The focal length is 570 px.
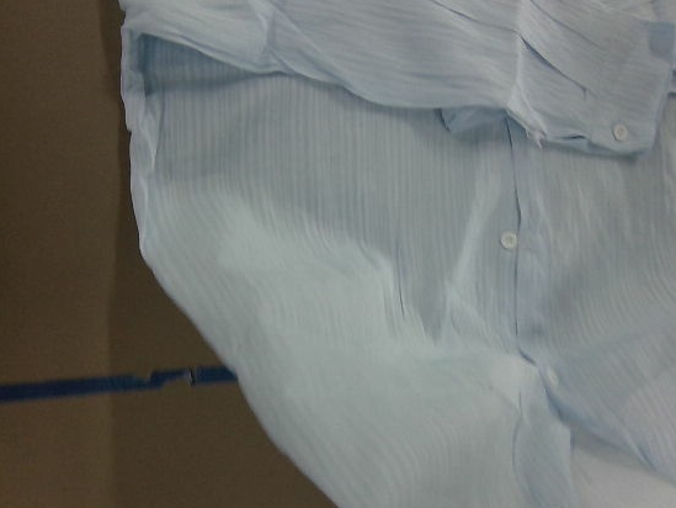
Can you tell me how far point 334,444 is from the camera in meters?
0.203

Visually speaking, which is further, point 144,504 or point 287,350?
point 144,504

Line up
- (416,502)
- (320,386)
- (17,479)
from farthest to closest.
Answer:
1. (17,479)
2. (320,386)
3. (416,502)

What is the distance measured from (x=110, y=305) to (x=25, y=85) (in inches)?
5.57

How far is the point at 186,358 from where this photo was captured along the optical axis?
0.364 m

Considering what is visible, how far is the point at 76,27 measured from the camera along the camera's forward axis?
35.2 cm

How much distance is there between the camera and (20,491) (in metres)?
0.338

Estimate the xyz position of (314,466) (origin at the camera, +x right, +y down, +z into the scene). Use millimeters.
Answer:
(-8, 73, 196)

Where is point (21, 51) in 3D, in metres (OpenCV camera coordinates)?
(-0.191, -0.122, 0.344)

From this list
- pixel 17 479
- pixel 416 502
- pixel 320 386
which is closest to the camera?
pixel 416 502

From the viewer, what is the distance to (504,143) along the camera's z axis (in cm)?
40.4

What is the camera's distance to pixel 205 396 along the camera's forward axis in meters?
0.367

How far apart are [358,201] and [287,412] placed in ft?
0.602

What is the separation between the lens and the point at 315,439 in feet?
0.670

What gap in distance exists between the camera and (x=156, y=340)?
0.360 meters

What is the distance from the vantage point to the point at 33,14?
1.136ft

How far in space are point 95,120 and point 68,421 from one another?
185 millimetres

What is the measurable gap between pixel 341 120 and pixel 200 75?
93 millimetres

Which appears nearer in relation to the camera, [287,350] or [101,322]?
[287,350]

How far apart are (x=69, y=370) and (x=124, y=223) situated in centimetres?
9.5

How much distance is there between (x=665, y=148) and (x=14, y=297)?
47.9 centimetres

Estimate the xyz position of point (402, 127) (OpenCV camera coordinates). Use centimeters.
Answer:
(4.3, -8.4, 38.3)
